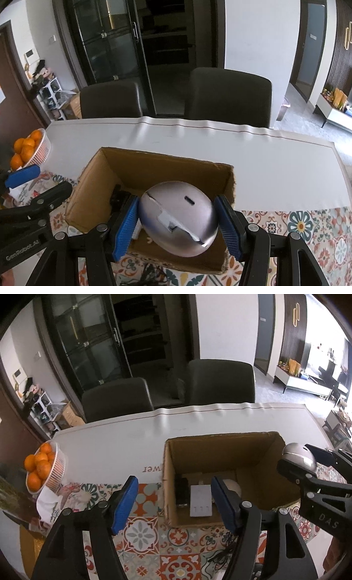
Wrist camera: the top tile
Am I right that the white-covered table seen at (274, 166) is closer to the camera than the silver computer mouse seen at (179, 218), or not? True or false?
False.
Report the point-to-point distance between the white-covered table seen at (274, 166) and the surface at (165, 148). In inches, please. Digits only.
12.8
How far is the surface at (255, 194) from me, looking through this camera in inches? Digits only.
12.5
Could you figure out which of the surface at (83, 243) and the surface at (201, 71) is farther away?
surface at (201, 71)
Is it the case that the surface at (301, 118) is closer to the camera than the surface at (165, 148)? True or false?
False.
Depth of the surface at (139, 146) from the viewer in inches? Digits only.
18.3
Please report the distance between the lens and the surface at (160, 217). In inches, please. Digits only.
3.6
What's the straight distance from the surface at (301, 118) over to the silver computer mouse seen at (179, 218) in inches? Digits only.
95.4
